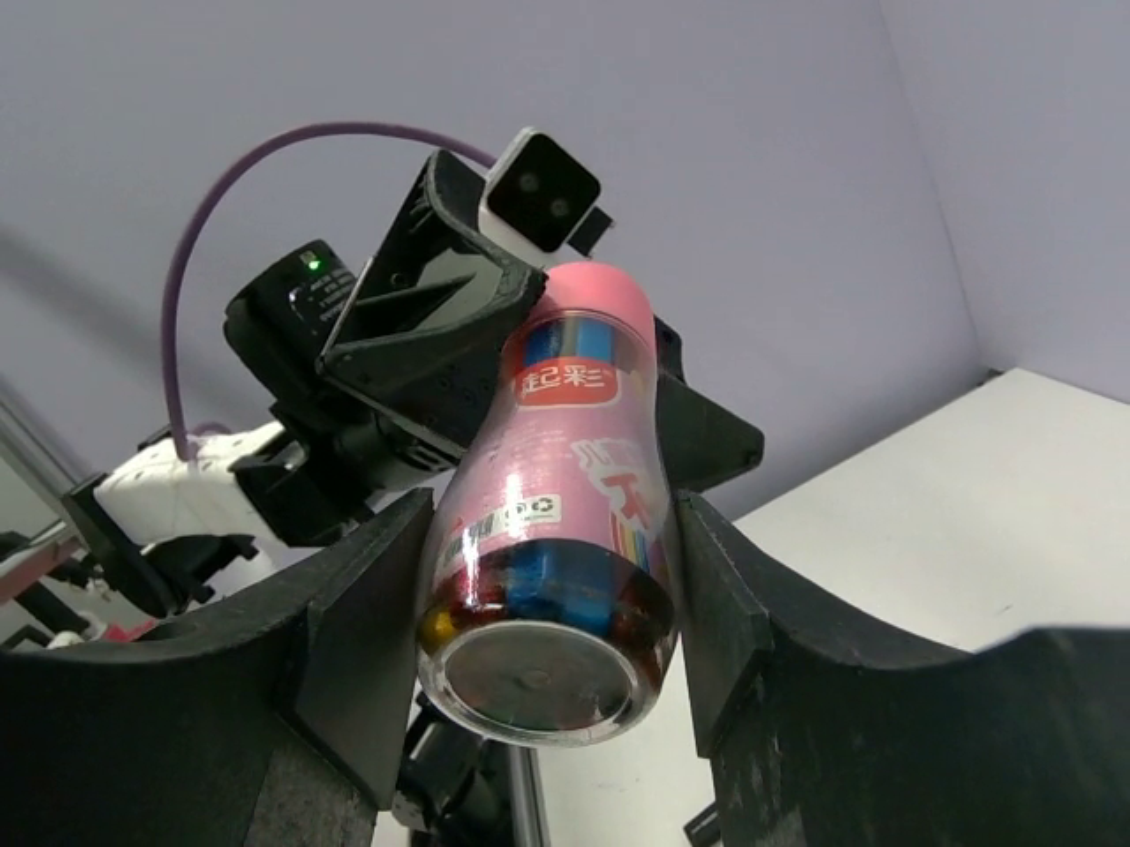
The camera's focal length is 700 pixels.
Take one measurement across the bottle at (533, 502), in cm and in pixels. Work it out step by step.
Physical size ~ 4.3 cm
Endpoints: (441, 499), (669, 507)
Size in the image = sqrt((669 - 441)**2 + (507 - 499)**2) = 228 px
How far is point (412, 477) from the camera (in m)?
0.33
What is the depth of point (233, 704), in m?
0.06
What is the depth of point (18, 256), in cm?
67.9
